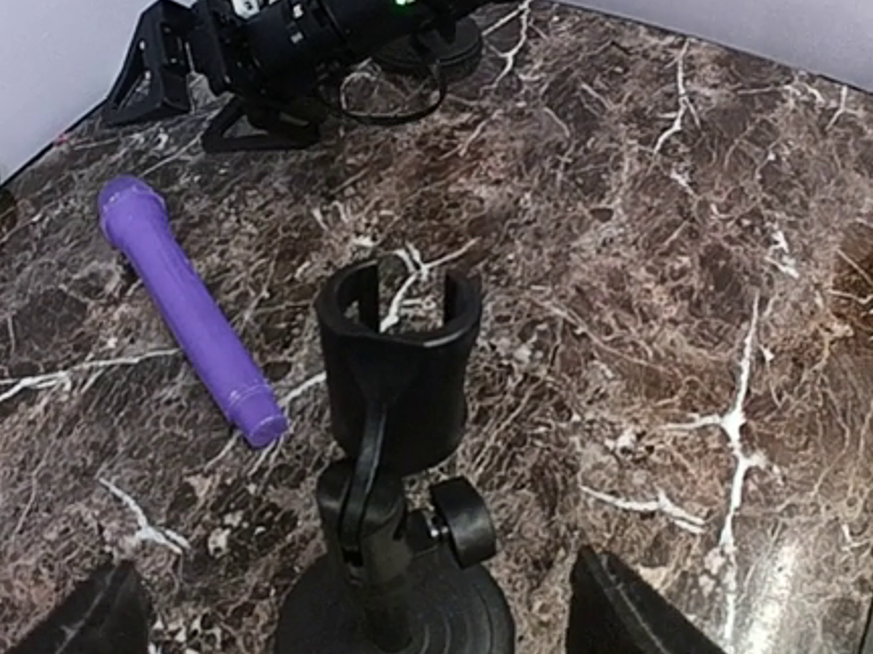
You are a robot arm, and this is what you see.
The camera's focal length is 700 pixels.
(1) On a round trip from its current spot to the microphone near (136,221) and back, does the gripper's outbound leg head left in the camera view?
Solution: yes
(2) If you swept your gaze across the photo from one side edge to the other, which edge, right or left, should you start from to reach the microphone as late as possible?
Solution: right
